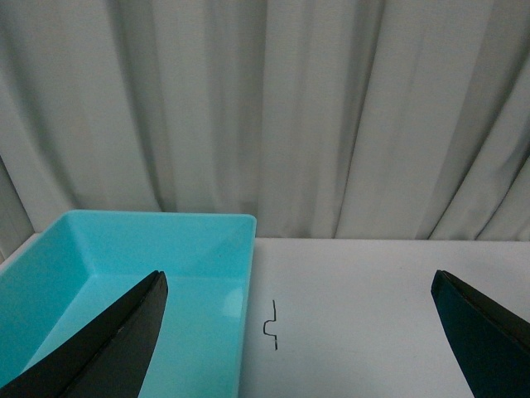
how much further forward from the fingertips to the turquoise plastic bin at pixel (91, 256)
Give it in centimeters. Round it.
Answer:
around 27 cm
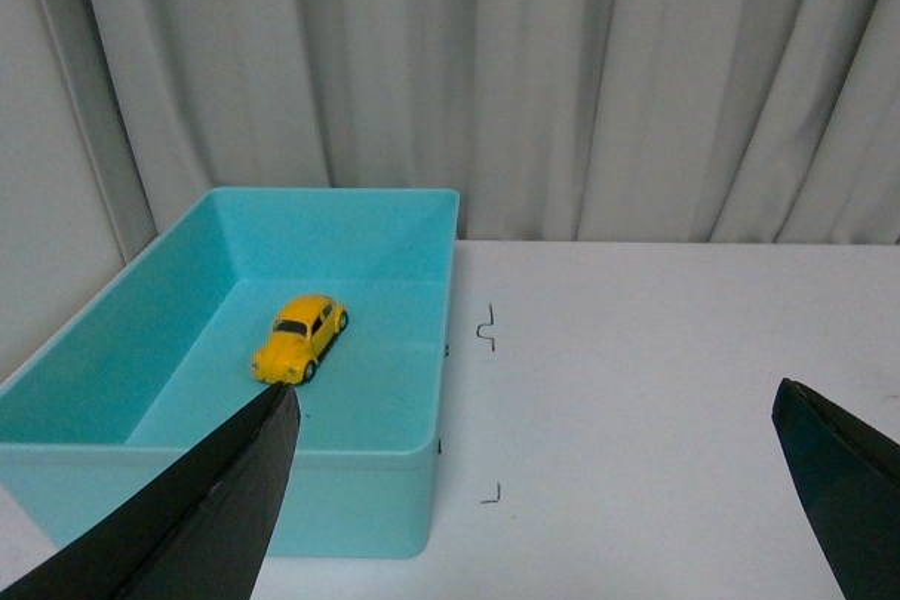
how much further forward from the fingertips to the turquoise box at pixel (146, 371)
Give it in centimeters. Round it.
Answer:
around 27 cm
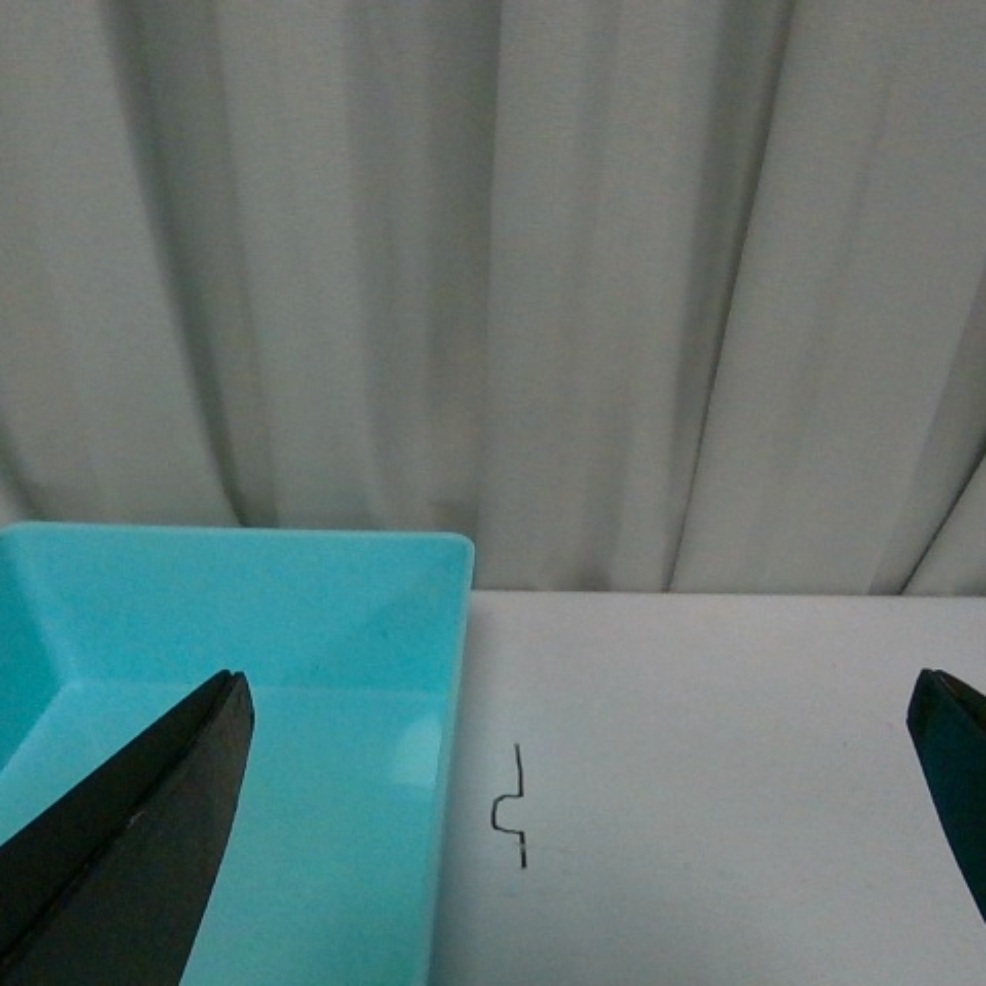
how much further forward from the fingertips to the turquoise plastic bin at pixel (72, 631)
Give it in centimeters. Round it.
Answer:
around 27 cm
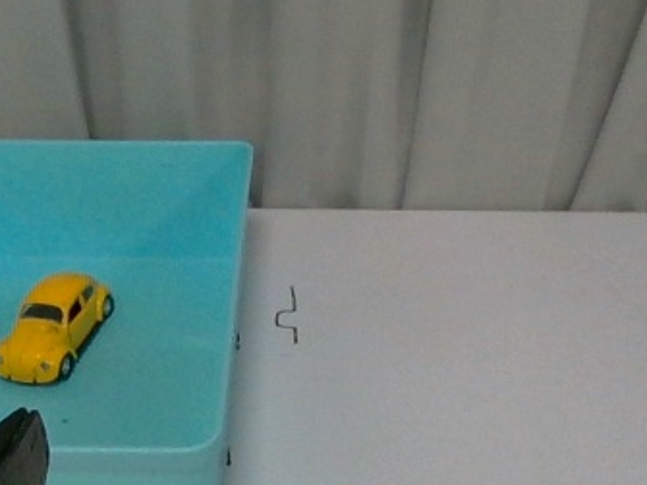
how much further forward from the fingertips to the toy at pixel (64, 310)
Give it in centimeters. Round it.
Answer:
around 32 cm
